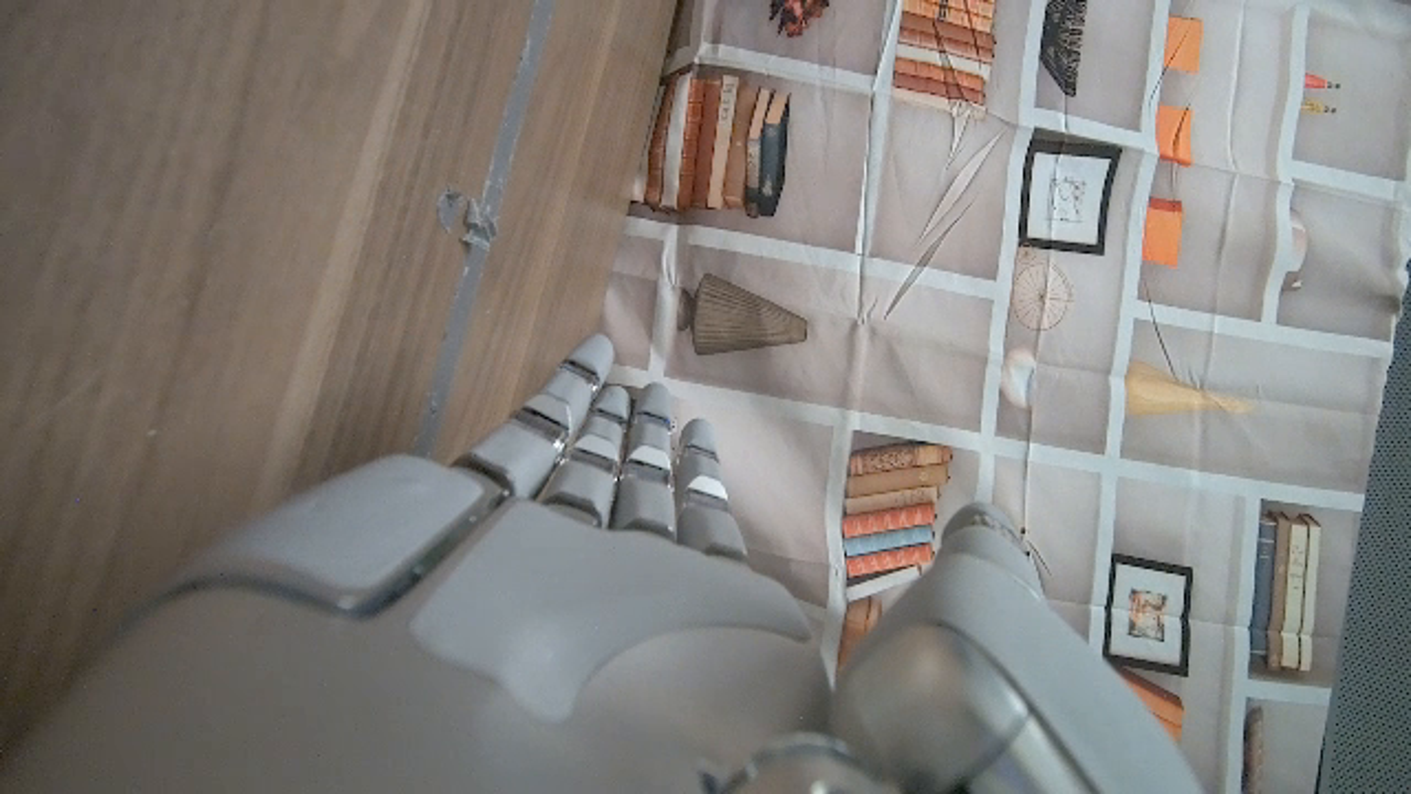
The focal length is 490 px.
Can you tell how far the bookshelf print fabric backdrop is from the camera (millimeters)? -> Looks like 532 mm.
